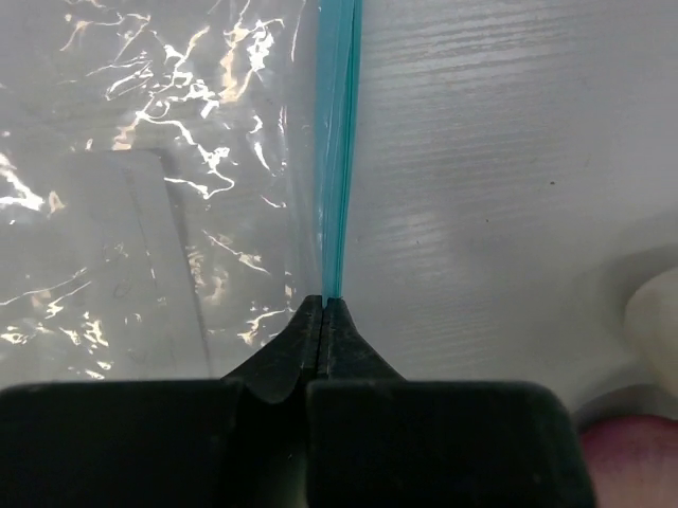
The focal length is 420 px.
Is the surface at (299, 214) less than 8.4 cm away from where the picture was taken?
Options: No | Yes
=> No
how far is the surface at (626, 127) from the surface at (63, 276) in real life
Options: 21 cm | 34 cm
=> 21 cm
what depth is the surface at (463, 135) at
Options: 24 cm | 8 cm | 14 cm | 42 cm
=> 14 cm
the camera and the surface at (626, 127) more than 8 cm apart?
Options: No | Yes
=> Yes
If you stretched a string from the surface at (463, 135) straight to the surface at (569, 25), how long would it be?
Options: 5 cm | 3 cm | 9 cm | 6 cm
=> 5 cm
How far does the camera sit from the surface at (63, 276)?
Options: 15 cm | 32 cm
=> 15 cm
